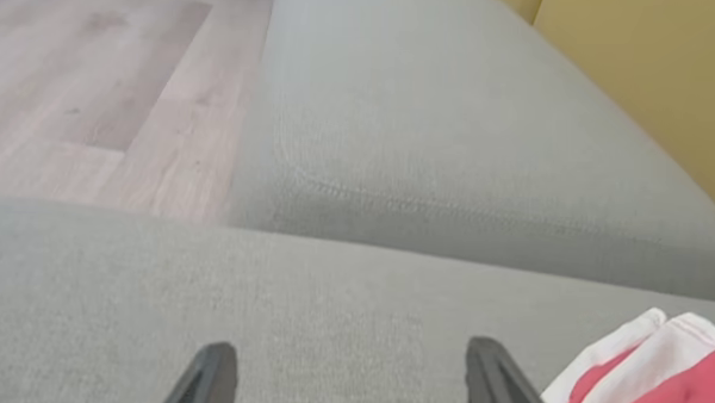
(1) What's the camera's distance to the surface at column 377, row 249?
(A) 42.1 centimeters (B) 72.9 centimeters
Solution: (A) 42.1 centimeters
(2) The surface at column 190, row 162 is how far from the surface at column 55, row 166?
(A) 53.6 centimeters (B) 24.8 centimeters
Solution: (B) 24.8 centimeters
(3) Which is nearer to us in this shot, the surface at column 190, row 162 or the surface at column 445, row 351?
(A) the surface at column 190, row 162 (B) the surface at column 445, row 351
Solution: (B) the surface at column 445, row 351
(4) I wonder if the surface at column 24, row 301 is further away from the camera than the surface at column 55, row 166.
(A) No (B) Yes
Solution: (A) No
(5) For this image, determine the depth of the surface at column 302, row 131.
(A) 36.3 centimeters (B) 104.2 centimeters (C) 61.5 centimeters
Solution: (C) 61.5 centimeters
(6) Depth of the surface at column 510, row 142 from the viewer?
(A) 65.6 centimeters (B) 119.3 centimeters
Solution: (A) 65.6 centimeters
